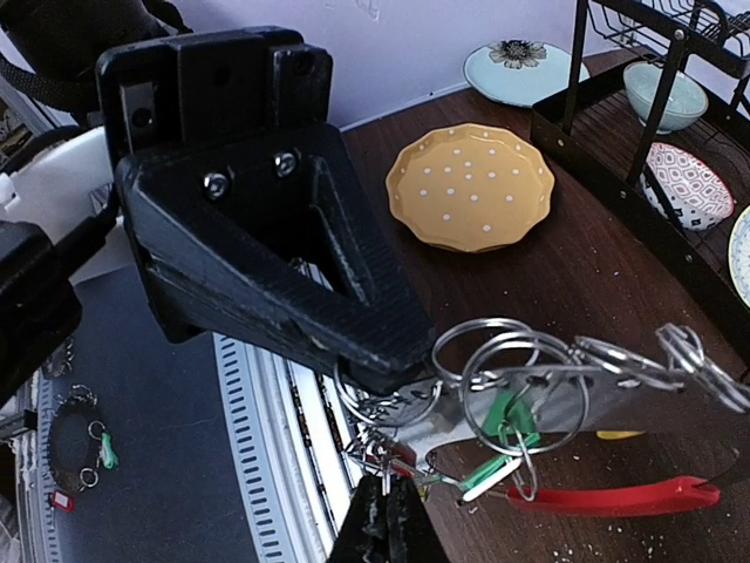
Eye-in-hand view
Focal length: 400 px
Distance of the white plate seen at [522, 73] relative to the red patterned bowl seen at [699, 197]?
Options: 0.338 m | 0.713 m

0.338 m

